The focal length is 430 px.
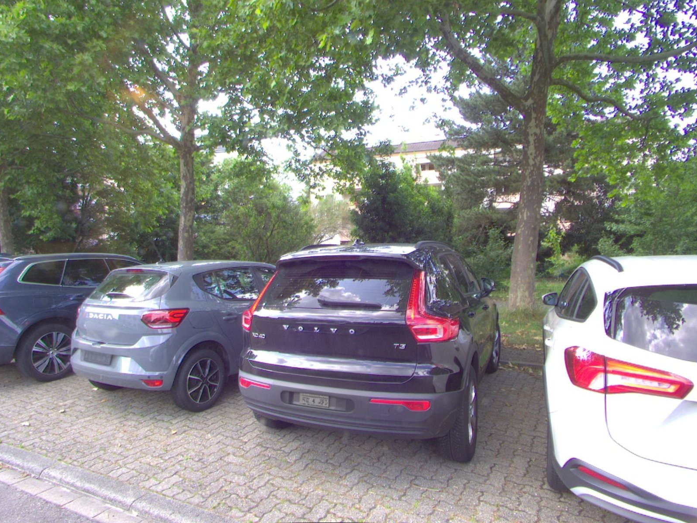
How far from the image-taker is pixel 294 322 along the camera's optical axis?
10.2 ft

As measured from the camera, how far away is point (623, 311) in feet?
7.56

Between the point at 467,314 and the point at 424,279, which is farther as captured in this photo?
the point at 467,314

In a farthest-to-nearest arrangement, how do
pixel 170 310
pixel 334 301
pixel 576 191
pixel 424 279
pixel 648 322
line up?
pixel 576 191 → pixel 170 310 → pixel 424 279 → pixel 334 301 → pixel 648 322

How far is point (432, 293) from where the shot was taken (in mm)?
2914

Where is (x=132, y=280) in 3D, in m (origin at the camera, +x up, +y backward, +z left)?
(-0.21, -4.99, 2.60)

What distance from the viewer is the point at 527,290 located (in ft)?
28.6

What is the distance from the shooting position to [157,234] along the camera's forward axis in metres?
32.1

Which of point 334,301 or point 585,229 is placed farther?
point 585,229

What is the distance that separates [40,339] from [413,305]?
513cm

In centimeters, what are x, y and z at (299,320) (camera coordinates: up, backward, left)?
(-40, -299, 34)

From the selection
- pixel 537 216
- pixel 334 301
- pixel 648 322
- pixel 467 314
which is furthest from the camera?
pixel 537 216

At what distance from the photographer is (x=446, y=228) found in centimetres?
1574

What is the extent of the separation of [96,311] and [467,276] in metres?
3.74

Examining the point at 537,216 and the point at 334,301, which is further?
the point at 537,216

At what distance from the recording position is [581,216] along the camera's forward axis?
26901 mm

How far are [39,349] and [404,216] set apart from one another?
41.9 feet

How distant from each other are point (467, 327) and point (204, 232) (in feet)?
110

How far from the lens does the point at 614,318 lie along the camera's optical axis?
7.51ft

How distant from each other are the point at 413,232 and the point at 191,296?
13.7 metres

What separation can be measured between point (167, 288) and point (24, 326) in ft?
8.01

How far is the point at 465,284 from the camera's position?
4.04 m

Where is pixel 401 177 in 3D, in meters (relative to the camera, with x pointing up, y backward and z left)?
(2.94, -15.67, -1.92)
